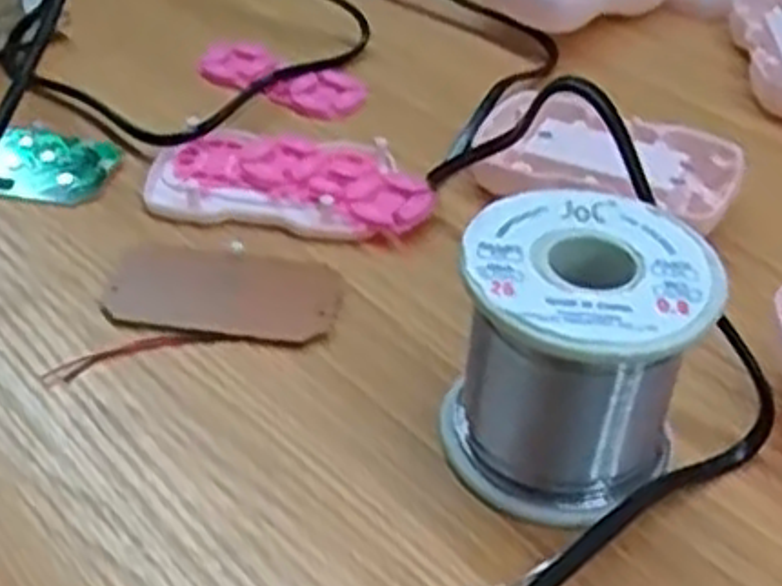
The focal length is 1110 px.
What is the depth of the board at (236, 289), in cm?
36.1
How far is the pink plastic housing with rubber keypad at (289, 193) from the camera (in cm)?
40.0
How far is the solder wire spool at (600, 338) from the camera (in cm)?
29.3
